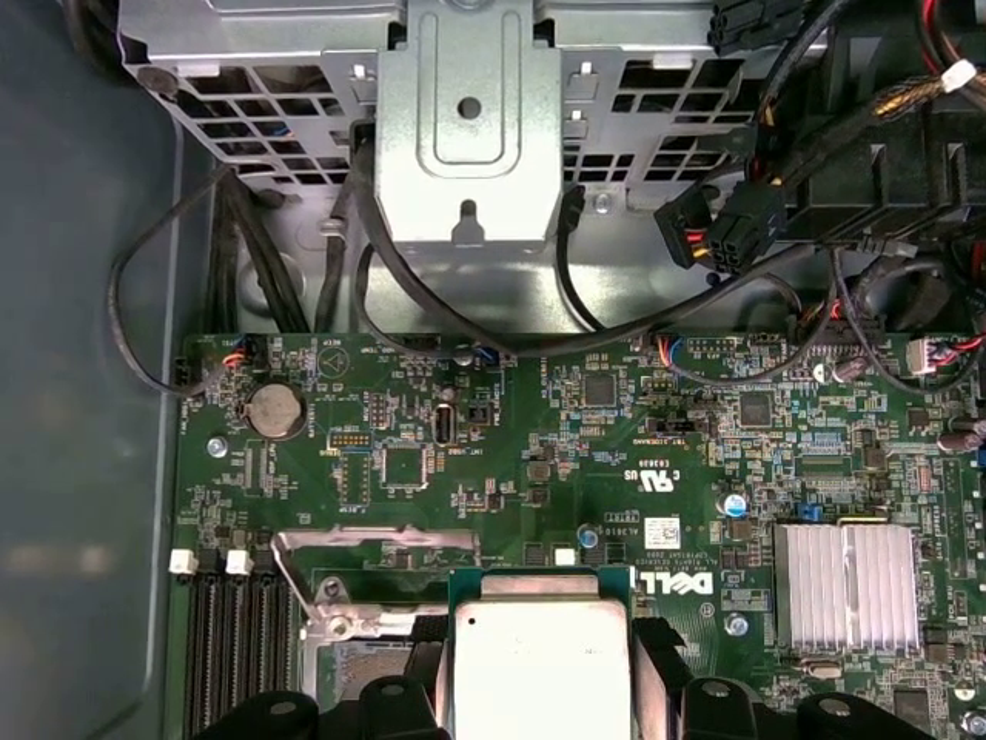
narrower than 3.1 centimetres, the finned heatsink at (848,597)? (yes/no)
No
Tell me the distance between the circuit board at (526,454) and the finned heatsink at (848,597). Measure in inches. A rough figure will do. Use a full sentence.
The distance from the circuit board at (526,454) to the finned heatsink at (848,597) is 5 inches.
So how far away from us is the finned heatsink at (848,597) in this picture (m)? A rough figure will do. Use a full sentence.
Along the camera's viewing axis, the finned heatsink at (848,597) is 0.21 metres out.
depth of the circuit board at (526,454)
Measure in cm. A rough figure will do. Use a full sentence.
The circuit board at (526,454) lies at roughly 23 centimetres from the camera.
